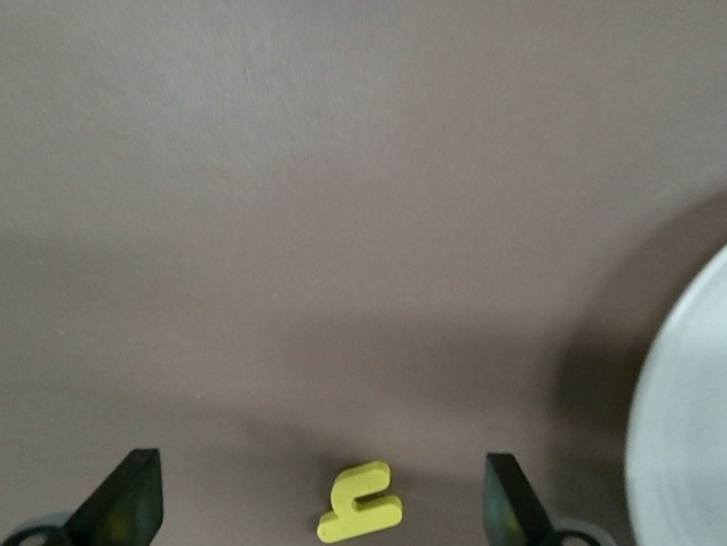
Operator: Where along the depth axis is the surface at (562, 273), counting from the camera?
Options: 0.201 m | 0.424 m
Robot: 0.201 m
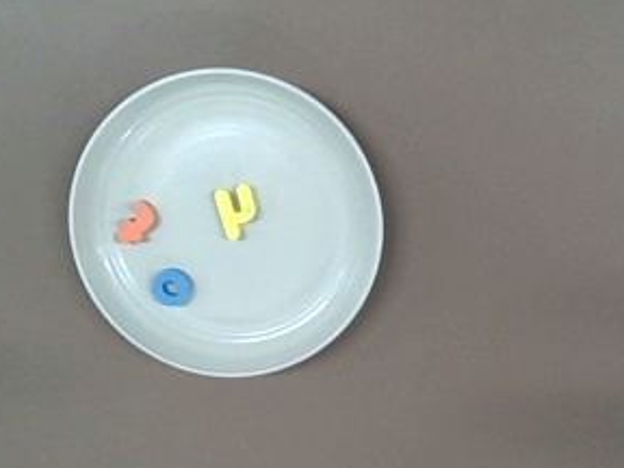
Operator: Where along the depth axis is the surface at (555, 126), counting from the camera?
Options: 0.533 m | 0.766 m
Robot: 0.533 m
